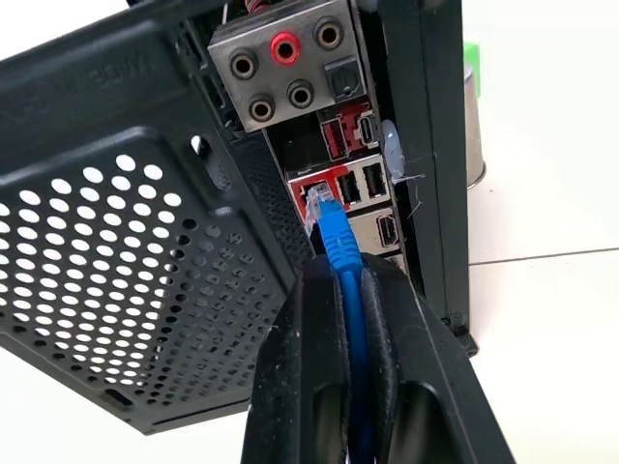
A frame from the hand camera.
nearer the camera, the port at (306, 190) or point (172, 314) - the port at (306, 190)
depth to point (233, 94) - 9.4 cm
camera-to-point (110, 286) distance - 12.9 cm
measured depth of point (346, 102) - 10.3 cm
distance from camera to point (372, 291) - 7.2 cm
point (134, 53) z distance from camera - 8.6 cm
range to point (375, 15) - 8.9 cm
